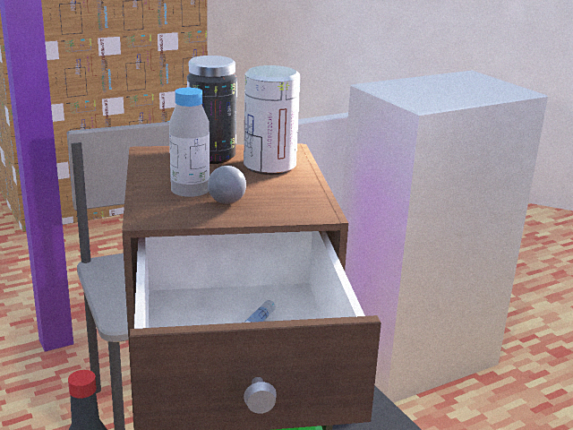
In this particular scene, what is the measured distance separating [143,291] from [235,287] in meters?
0.201

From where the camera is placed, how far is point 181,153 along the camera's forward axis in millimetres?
840

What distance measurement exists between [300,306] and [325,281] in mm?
61

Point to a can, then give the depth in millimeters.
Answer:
[270, 119], 897 millimeters

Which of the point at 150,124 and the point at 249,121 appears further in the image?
the point at 150,124

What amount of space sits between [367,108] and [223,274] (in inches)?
53.01

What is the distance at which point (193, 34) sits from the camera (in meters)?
3.400

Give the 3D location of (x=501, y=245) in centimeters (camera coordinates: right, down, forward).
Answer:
(66.6, 9.6, 234.0)

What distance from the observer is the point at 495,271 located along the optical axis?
2373 mm

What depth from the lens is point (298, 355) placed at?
2.150 ft

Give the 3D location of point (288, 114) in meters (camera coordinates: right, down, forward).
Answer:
(0.003, -0.120, 0.902)

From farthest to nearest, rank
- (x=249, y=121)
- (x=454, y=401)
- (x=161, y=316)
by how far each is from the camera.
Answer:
(x=454, y=401)
(x=249, y=121)
(x=161, y=316)

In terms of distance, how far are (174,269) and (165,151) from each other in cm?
18.0

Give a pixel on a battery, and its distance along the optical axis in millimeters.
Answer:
(262, 312), 839 millimeters

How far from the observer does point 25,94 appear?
7.185ft

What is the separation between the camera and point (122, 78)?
3311 millimetres

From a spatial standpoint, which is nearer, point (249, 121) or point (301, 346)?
point (301, 346)

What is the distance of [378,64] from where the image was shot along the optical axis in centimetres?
389.6

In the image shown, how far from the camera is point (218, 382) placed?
65.4cm
